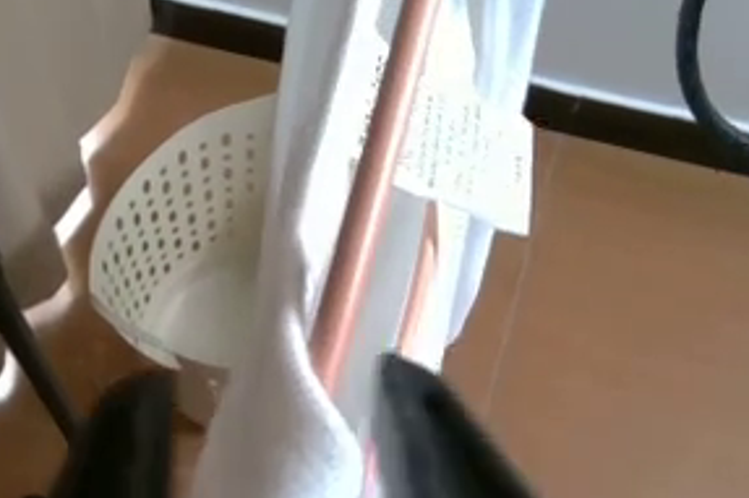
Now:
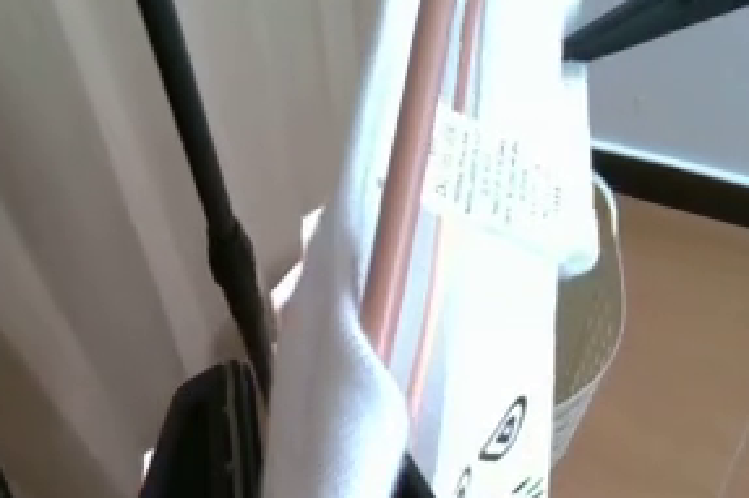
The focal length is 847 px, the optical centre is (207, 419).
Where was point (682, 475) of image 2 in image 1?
[458, 372]
